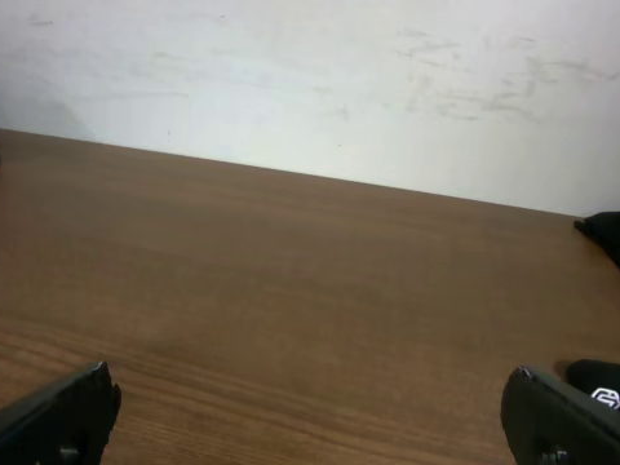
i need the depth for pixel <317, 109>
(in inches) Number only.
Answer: 23.0
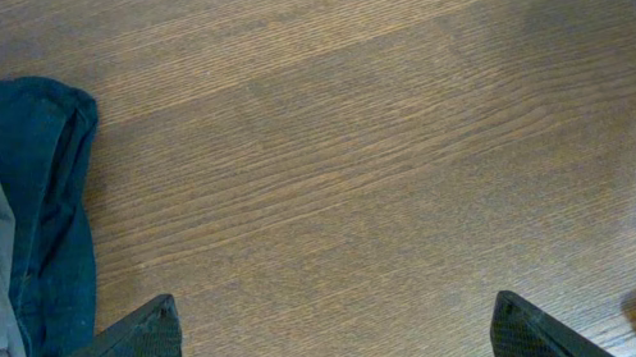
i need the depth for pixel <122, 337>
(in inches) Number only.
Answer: 3.0
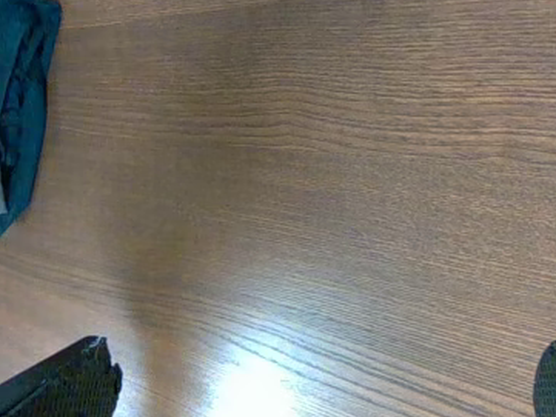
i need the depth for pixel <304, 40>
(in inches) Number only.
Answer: 13.6
